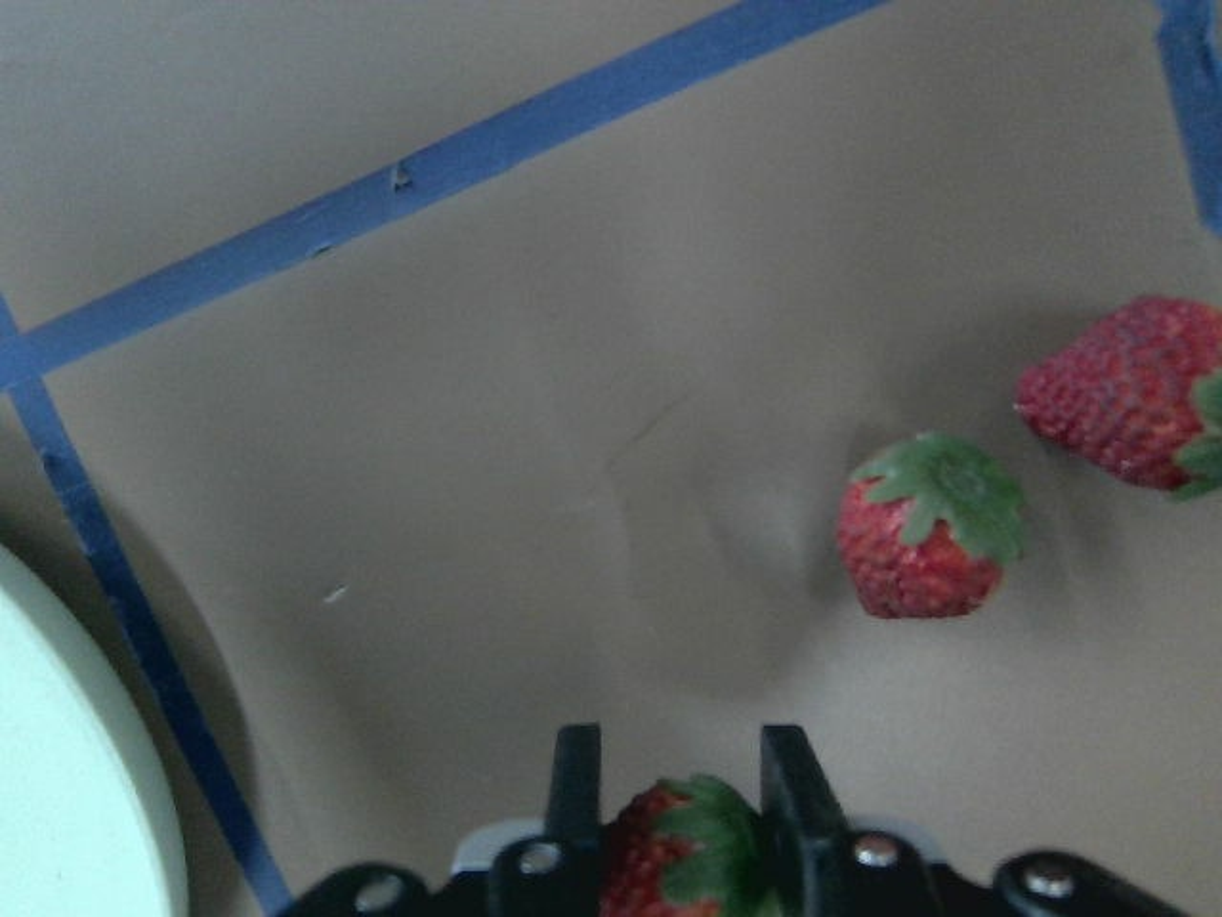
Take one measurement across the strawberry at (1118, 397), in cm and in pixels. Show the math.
Physical span: about 2.7 cm
Endpoints: (1118, 310), (1118, 478)
Span in the image = 478 - 310 = 168 px
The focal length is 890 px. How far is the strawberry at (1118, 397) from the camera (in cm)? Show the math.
Distance from the camera = focal length * physical span / span in the image = 890 * 2.7 / 168 = 14.3 cm
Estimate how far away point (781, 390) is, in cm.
17.0
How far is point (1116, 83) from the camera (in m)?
0.150
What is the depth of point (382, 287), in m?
0.178
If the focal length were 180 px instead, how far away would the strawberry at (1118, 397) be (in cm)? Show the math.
Distance from the camera = focal length * physical span / span in the image = 180 * 2.7 / 168 = 2.9 cm
